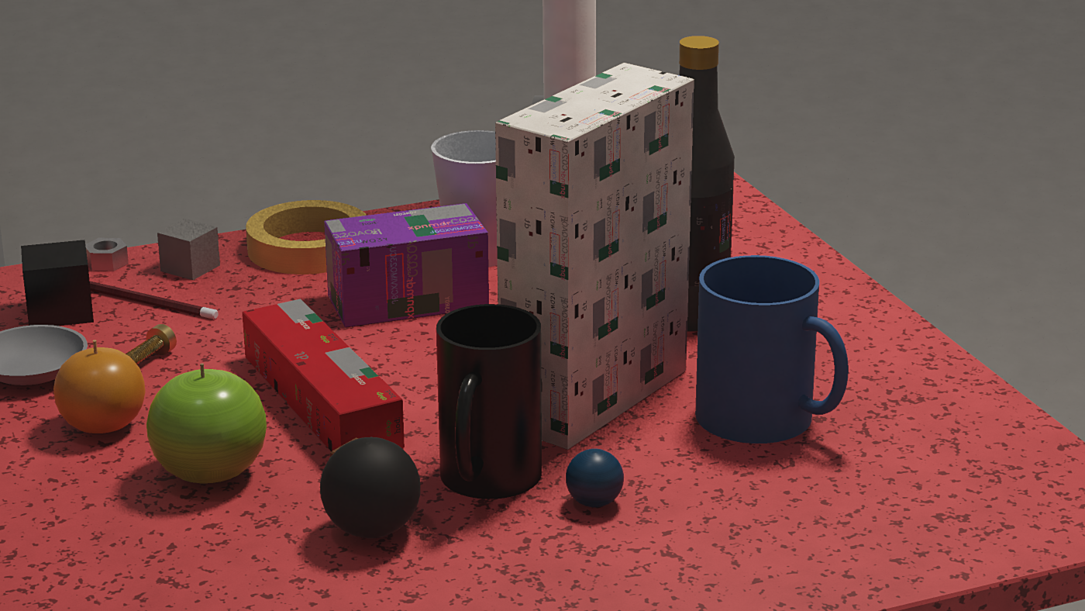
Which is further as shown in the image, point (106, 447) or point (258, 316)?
point (258, 316)

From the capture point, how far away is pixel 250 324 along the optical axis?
1657mm

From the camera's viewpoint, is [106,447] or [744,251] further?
[744,251]

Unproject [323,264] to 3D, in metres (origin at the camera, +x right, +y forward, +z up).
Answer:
(-0.185, 1.828, 0.035)

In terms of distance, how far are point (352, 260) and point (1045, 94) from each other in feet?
9.51

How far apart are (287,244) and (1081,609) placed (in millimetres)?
1283

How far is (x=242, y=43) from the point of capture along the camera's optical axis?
465.7 centimetres

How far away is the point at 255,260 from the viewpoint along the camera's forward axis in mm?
1846

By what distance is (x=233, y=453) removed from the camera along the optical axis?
58.18 inches

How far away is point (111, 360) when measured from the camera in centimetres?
155.5

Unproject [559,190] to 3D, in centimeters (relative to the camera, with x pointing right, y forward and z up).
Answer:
(1.1, 147.0, 7.8)

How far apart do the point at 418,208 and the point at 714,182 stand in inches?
14.75

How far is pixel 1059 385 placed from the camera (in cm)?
320.0

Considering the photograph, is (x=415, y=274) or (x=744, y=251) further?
(x=744, y=251)

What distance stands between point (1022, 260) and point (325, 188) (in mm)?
1234

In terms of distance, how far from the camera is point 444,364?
1463 millimetres

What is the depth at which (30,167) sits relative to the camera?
4005 mm

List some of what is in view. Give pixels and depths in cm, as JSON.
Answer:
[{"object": "cube", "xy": [188, 249], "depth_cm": 180.7}, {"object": "nut", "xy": [106, 254], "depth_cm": 182.9}]
